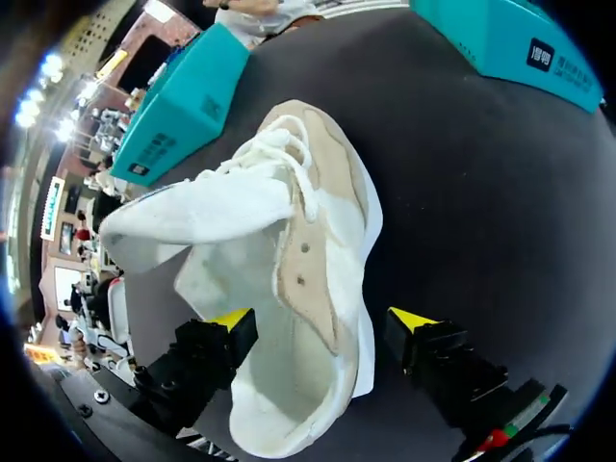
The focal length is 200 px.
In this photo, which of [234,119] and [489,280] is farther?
[234,119]

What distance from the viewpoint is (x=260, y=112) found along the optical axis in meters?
0.255

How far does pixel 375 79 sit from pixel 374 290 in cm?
24.6

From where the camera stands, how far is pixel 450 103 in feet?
0.504

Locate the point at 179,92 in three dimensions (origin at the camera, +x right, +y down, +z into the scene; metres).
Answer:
(-0.209, -0.212, 0.185)

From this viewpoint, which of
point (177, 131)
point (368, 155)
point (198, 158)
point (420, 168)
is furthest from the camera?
point (198, 158)

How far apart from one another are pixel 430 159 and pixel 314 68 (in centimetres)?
23.0

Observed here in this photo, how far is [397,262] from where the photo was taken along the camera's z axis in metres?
0.161

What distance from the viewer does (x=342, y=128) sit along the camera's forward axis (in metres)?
0.199

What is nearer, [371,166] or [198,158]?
[371,166]

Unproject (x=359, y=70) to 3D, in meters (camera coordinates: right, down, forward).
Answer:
(0.051, -0.224, 0.202)

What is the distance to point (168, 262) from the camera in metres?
0.300

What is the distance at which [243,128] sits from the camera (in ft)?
0.864

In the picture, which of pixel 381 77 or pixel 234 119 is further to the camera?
pixel 234 119

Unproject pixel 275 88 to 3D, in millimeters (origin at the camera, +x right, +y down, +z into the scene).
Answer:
(-73, -238, 254)

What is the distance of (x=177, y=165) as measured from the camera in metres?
0.339

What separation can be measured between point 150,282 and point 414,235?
51.4 cm

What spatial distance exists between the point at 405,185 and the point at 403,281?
84 mm

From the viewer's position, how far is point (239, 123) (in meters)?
0.270

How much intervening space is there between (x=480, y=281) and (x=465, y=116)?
0.551ft

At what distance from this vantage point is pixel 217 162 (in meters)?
0.273

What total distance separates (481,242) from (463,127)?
0.118m

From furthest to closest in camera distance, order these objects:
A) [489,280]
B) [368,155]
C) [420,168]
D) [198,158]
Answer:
[198,158] → [368,155] → [420,168] → [489,280]
